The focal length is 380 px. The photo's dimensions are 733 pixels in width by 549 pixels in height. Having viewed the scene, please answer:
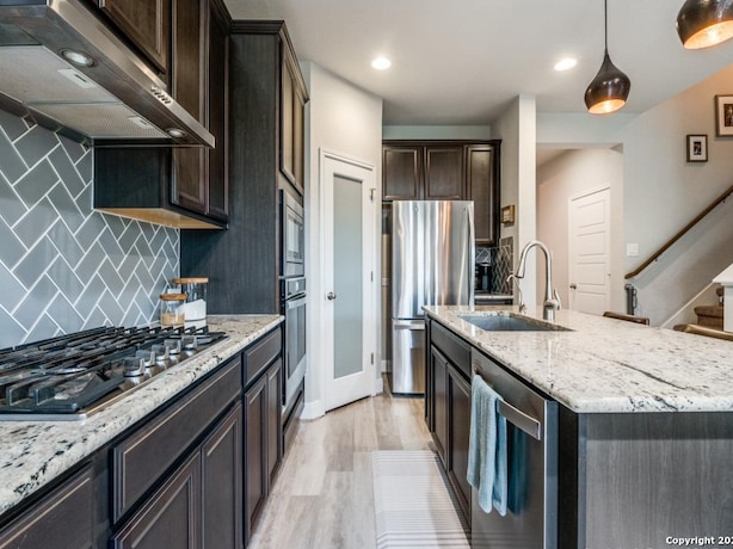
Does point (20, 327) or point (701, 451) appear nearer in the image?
point (701, 451)

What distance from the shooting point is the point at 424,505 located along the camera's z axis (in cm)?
187

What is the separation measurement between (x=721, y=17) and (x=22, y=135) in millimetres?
2449

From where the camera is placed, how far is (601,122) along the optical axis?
411 centimetres

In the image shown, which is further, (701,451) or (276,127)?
(276,127)

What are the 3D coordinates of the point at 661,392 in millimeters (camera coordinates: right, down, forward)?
(596, 237, 768)

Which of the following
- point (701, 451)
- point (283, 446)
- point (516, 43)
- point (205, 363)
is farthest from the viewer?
point (516, 43)

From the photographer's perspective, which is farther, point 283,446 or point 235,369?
point 283,446

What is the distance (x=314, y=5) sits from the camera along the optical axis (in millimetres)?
2318

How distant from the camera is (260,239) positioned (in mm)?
2089

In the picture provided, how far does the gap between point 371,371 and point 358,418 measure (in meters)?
0.58

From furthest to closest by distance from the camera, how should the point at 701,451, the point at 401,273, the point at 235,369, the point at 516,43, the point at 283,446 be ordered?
the point at 401,273, the point at 516,43, the point at 283,446, the point at 235,369, the point at 701,451

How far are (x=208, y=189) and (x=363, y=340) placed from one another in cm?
203

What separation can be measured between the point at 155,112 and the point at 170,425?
0.86 metres

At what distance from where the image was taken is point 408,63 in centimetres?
303

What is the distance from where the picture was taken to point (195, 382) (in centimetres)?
100

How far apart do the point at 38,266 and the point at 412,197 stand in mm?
3320

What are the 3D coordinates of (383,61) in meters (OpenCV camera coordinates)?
(0.14, -1.69, 2.97)

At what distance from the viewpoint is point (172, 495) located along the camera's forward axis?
86 cm

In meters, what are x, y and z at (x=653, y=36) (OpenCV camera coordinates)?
(2.05, -1.70, 2.70)

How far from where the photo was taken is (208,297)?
2088 millimetres

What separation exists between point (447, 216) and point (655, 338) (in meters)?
2.31

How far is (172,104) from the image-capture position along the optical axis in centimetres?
108
